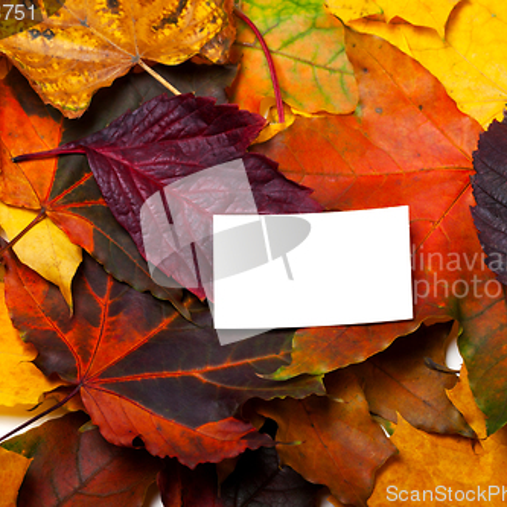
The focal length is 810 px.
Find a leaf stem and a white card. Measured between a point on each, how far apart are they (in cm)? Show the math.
Leaf stem: at (270, 63), depth ≈ 37.7 cm
White card: at (315, 268), depth ≈ 36.6 cm
Gap in the image plane ≈ 9.8 cm
Depth gap = 37.7 - 36.6 = 1.1 cm
Total distance = √(gap in the image plane² + depth gap²) = √(9.8² + 1.1²) = 9.9 cm
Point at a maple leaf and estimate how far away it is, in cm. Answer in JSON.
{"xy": [443, 230], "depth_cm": 35.6}
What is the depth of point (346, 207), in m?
0.36
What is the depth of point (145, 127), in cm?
36.2
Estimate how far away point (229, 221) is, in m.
0.35
